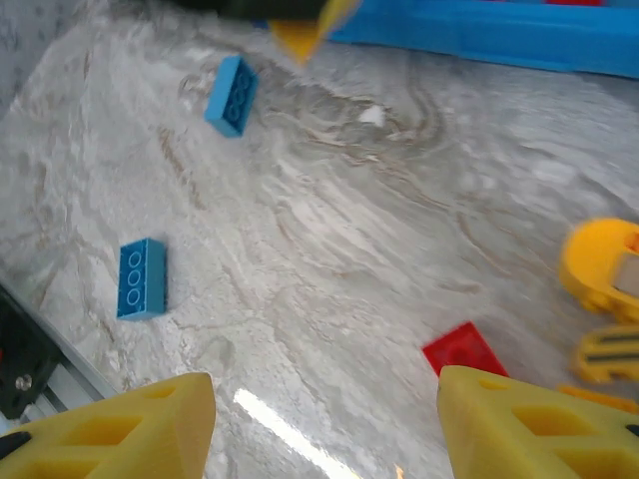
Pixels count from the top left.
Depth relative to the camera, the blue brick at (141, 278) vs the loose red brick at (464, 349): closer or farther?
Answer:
Farther
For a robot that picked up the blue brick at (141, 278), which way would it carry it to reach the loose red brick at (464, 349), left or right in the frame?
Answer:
Right
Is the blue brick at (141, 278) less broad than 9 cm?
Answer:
Yep
